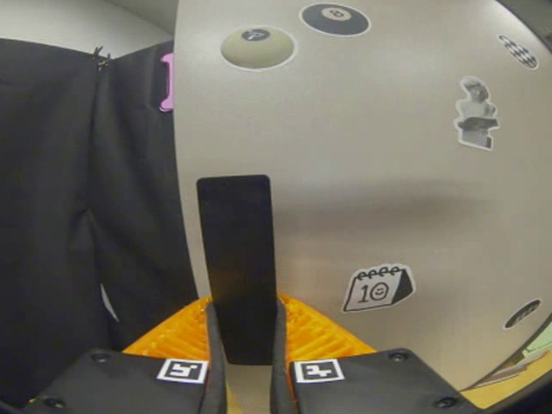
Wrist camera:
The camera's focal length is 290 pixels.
1. Relative to the camera, is pixel (198, 329) nearer than pixel (400, 125)? Yes or no?
yes
2. Quick one: depth of pixel (428, 274) (millimetres)? Answer in a sentence.
The picture puts pixel (428, 274) at a depth of 151 mm.
3. Report the depth value at pixel (297, 217). I need it in millimetres. Answer in a sentence.
The picture puts pixel (297, 217) at a depth of 150 mm.
4. From where the camera is, is pixel (337, 333) the more distant one compared to pixel (365, 298)? Yes or no?
no
5. Measure the straight-line distance from pixel (337, 333) to pixel (365, 298). I need it in millimetres. Answer in a sentence.
Measured in 3D, the distance from pixel (337, 333) to pixel (365, 298) is 64 mm.
6. At what distance from the camera does pixel (317, 38) appear (millimetres)? Answer in a sentence.
Pixel (317, 38) sits 141 mm from the camera.
